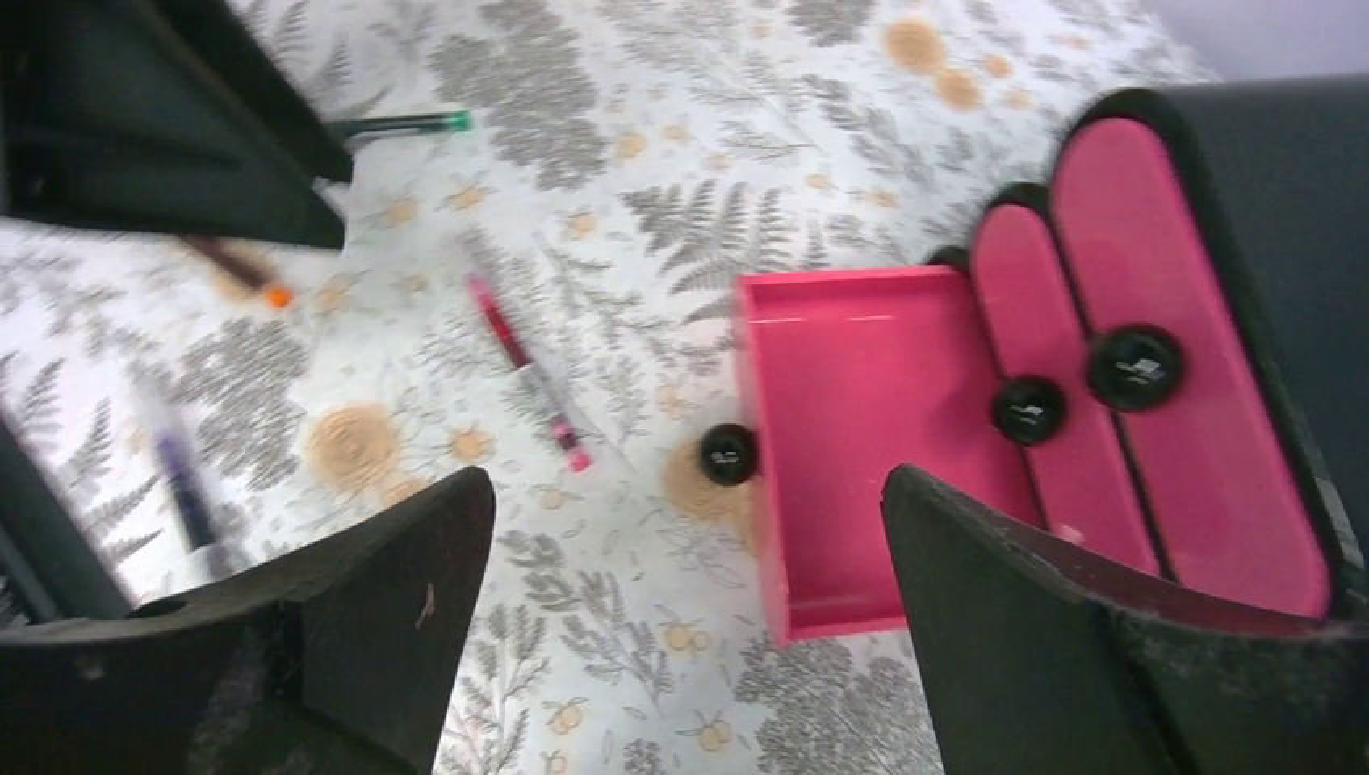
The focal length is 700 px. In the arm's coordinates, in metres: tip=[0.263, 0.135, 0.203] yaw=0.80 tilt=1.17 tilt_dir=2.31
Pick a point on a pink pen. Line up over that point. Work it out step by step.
Pink pen: pixel (535, 380)
Going straight down, the gripper lands at: (632, 549)
Offset right in the image ≈ -0.050 m
Offset up in the image ≈ 0.081 m
Image right, in the arm's axes = (cos(yaw), sin(yaw)) = (cos(0.80), sin(0.80)) = (0.697, 0.717)
Image up, in the arm's axes = (-sin(yaw), cos(yaw)) = (-0.717, 0.697)
Move = offset right * image right + offset up * image up = -0.050 * (0.697, 0.717) + 0.081 * (-0.717, 0.697) = (-0.093, 0.021) m
New position = tip + move = (0.263, 0.135) + (-0.093, 0.021) = (0.170, 0.156) m
Length of the move = sqrt((-0.093)^2 + 0.021^2) = 0.095 m
Lined up already (within 0.02 m)? 0.095 >= 0.02, so no
